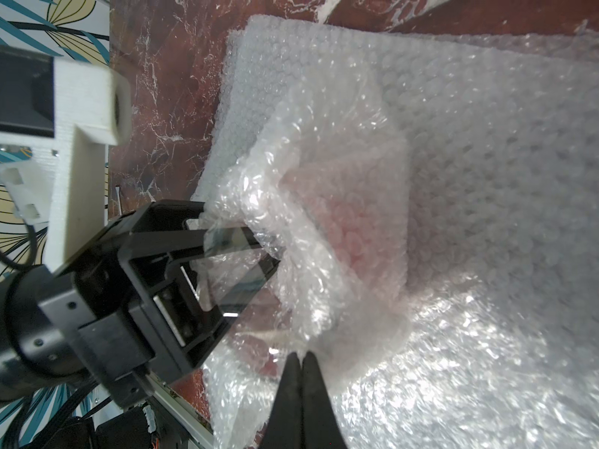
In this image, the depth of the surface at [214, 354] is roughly 133 millimeters.
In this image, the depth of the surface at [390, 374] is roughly 168 millimeters.
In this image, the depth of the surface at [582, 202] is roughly 116 millimeters.
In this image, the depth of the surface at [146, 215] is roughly 153 millimeters.
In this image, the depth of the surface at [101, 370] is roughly 106 millimeters.
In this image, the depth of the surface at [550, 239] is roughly 122 millimeters.
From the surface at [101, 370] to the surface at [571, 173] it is 226 millimeters.
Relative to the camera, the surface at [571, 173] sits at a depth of 118 millimeters.
